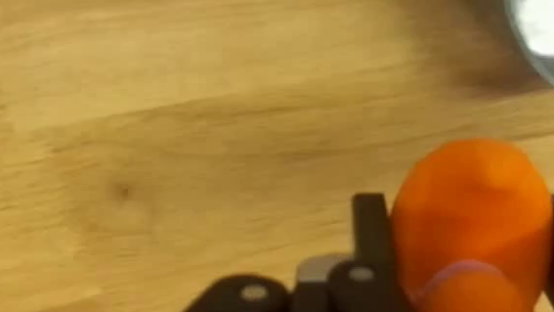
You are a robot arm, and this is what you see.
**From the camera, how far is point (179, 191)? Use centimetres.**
I'd say 30.2 cm.

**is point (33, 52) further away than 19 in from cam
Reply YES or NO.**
NO

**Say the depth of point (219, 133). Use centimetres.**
About 29.3 cm.

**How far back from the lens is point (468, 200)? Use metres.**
Close to 0.149 m.

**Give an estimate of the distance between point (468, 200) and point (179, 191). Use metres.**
The distance is about 0.173 m.

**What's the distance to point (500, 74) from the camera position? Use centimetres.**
Looks like 28.4 cm.

